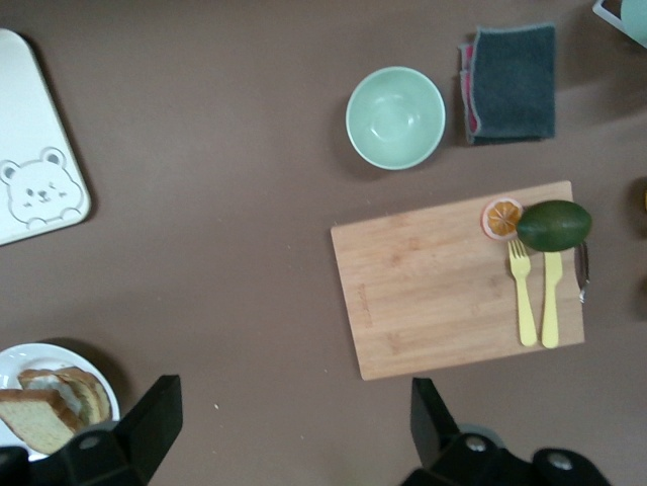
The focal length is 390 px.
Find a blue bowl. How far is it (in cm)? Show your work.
Position in the image: (396, 108)
Opposite edges: (395, 67), (395, 169)
Span in the image = 169 − 67 = 102 px
True span ≈ 12.1 cm
Distance = focal length × true span ÷ span in the image = 390 × 12.1 ÷ 102 = 46.3 cm
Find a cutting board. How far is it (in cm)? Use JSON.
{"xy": [428, 284], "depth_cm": 55.4}
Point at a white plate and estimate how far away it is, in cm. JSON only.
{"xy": [34, 354], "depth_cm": 59.6}
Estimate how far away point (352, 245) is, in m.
0.55
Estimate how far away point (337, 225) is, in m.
0.56
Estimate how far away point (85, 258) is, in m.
0.59
